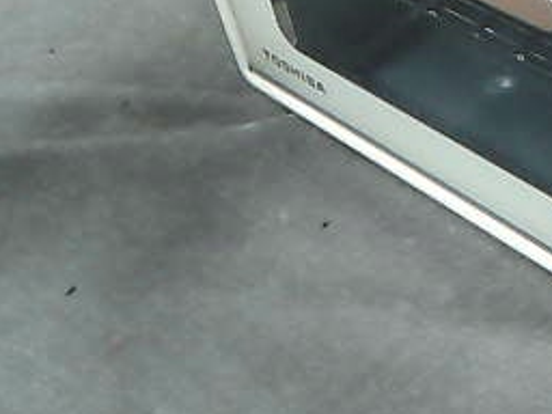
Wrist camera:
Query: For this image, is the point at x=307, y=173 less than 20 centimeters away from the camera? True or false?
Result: false
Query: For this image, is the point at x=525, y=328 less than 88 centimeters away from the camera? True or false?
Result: true
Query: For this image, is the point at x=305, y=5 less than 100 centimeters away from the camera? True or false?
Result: true
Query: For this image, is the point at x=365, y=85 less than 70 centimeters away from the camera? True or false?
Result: true
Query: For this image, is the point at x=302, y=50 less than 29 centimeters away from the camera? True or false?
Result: false
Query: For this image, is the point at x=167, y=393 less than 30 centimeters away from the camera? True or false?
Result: false
